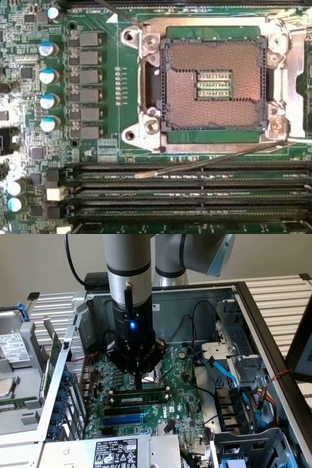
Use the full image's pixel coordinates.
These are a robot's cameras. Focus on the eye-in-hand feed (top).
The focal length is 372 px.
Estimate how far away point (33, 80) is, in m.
0.21
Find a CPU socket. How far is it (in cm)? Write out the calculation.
Pixel: (213, 86)
Opposite edges: (162, 84), (265, 84)
Span in pixels = 265 − 162 = 103 px
True span ≈ 5.8 cm
Depth = focal length × true span ÷ span in pixels = 372 × 5.8 ÷ 103 = 20.9 cm
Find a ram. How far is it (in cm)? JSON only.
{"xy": [195, 228], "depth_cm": 20.0}
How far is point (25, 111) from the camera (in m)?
0.21
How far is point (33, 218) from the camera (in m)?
0.22
